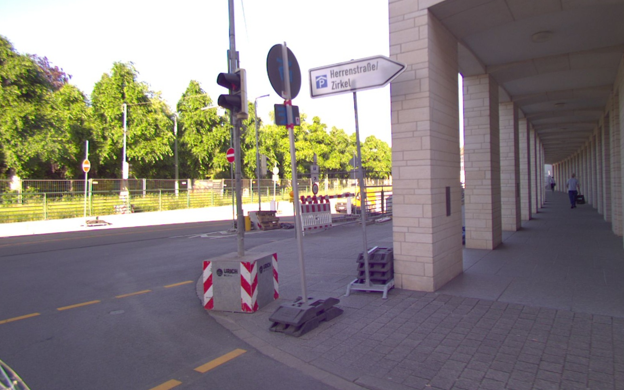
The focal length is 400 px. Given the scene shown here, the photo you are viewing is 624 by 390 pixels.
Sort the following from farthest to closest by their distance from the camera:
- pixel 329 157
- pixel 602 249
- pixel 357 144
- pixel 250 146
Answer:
pixel 357 144
pixel 329 157
pixel 250 146
pixel 602 249

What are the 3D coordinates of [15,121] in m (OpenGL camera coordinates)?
(-16.05, 3.90, -22.29)

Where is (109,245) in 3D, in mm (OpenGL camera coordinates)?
(-6596, -1575, -13499)

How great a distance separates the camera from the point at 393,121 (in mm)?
5371

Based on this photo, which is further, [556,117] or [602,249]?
[556,117]

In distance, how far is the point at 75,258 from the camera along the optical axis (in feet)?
33.6

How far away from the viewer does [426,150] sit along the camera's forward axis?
5160mm

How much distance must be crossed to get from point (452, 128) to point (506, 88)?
560cm

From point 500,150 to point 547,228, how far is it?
483cm

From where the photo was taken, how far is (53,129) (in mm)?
24252

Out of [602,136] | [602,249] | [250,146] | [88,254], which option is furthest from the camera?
[250,146]

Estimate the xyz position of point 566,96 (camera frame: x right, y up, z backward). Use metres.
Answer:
(7.16, 2.68, -10.98)

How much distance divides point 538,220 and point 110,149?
84.9 ft

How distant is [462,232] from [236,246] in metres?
7.28

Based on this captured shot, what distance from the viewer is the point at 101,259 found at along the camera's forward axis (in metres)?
10.2

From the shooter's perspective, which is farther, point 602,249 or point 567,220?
point 567,220

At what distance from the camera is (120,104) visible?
93.7 feet

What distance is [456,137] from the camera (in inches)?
235

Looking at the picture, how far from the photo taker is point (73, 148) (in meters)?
33.8

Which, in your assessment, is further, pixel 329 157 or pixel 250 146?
pixel 329 157

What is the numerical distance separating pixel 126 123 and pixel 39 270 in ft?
79.0

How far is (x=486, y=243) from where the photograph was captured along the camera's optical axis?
837 cm

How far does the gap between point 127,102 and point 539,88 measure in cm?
2763
